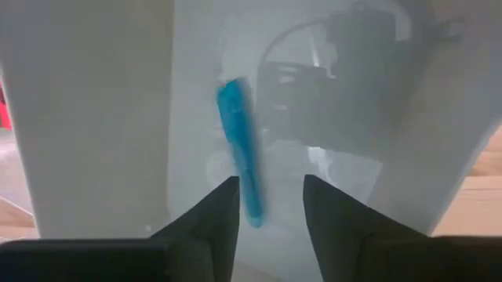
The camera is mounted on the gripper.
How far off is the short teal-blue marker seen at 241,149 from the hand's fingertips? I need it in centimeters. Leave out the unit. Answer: 4.5
